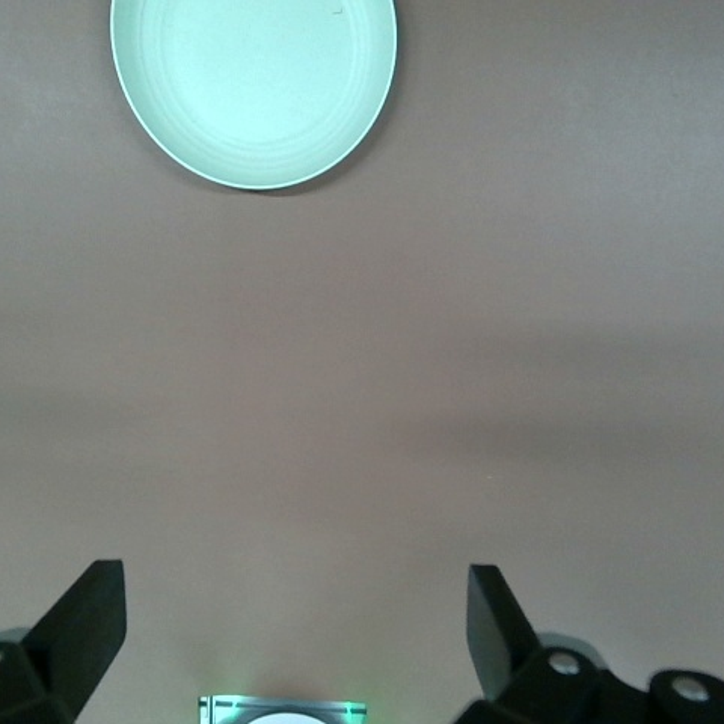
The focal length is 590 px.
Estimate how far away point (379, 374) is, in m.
0.557
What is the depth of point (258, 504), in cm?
59.5
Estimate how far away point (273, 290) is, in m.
0.536
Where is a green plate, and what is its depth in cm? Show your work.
Pixel: (255, 83)
Opposite edges: (124, 95), (388, 95)
Size in pixels = 388 - 124 = 264 px
Real size: about 21.4 cm
Depth = focal length * real size / size in pixels = 590 * 21.4 / 264 = 47.8 cm
